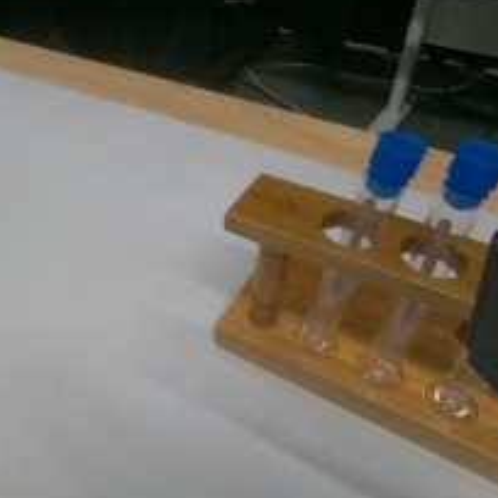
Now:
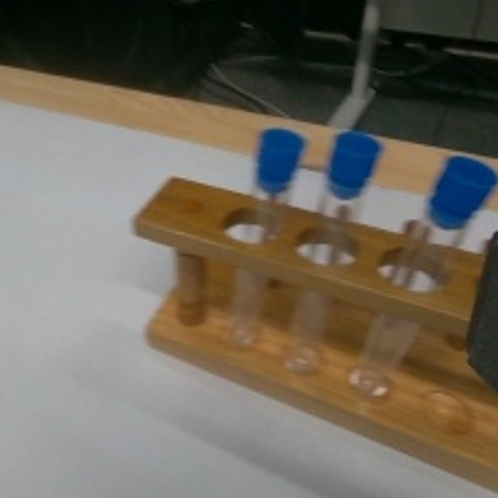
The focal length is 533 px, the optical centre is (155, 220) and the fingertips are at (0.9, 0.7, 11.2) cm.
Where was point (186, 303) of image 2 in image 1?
[261, 304]
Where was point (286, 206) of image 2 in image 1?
[390, 213]
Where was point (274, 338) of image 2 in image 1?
[350, 347]
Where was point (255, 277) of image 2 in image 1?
[345, 282]
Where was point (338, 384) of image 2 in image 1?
[418, 400]
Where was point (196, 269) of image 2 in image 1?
[279, 269]
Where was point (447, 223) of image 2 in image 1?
out of view
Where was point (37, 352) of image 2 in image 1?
[100, 341]
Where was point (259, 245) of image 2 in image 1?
[360, 249]
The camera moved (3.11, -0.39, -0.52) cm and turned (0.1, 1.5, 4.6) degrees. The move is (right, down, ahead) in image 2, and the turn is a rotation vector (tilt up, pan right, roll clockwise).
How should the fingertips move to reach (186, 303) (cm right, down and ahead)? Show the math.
Same point in image 1: (261, 304)
Lens distortion: small
Without the rotation = (261, 304) rotated by (-0.1, -1.5, -4.6) degrees = (253, 296)
Disparity in x = 253 - 186 = 67 px
Pixels from centre = 253 - 155 = 98 px
Depth = (focal length · move right - pixels from centre · move ahead) / disparity = (533 · 3.11 - 98 · (-0.52)) / 67 = (1657.63 - (-50.96)) / 67 = 1708.59 / 67 = 25.5 cm
Right of the camera = (x - centre x) · depth / focal length = (186 - 155) · 25.5 / 533 = 1.5 cm
Down from the camera = (y - centre y) · depth / focal length = (303 - 220) · 25.5 / 533 = 4.0 cm
From the fingertips = (right, down, depth) - fingertips = (1.5, 4.0, 25.5) - (0.9, 0.7, 11.2) = (0.6, 3.3, 14.3) cm
If I closed now, would that point be between the fingertips? no
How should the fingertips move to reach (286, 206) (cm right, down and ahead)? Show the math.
Same point in image 1: (390, 213)
Lens distortion: small
Without the rotation = (390, 213) rotated by (-0.1, -1.5, -4.6) degrees = (372, 196)
Disparity in x = 372 - 286 = 86 px
Pixels from centre = 372 - 155 = 217 px
Depth = (focal length · move right - pixels from centre · move ahead) / disparity = (533 · 3.11 - 217 · (-0.52)) / 86 = (1657.63 - (-112.84)) / 86 = 1770.47 / 86 = 20.6 cm
Right of the camera = (x - centre x) · depth / focal length = (286 - 155) · 20.6 / 533 = 5.1 cm
Down from the camera = (y - centre y) · depth / focal length = (206 - 220) · 20.6 / 533 = -0.5 cm
From the fingertips = (right, down, depth) - fingertips = (5.1, -0.5, 20.6) - (0.9, 0.7, 11.2) = (4.2, -1.2, 9.4) cm
If I closed now, would that point be between the fingertips? no
